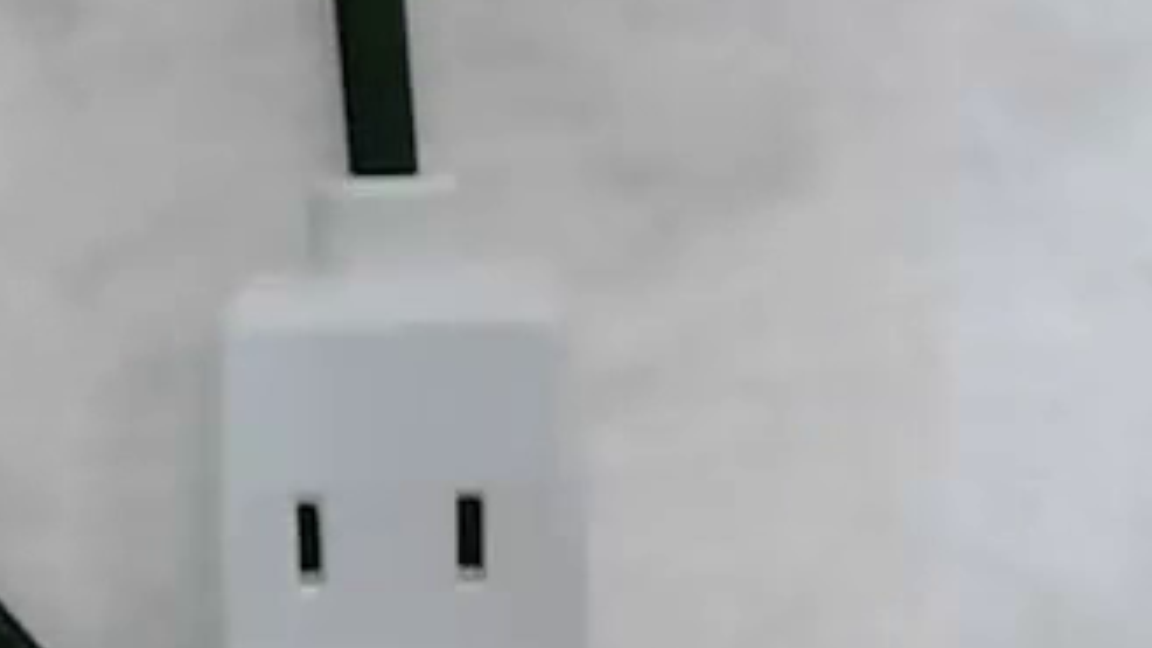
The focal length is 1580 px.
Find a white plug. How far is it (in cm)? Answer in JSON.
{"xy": [400, 506], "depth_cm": 11.7}
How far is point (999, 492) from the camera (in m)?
0.14
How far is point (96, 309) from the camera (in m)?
0.14
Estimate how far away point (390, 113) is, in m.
0.13
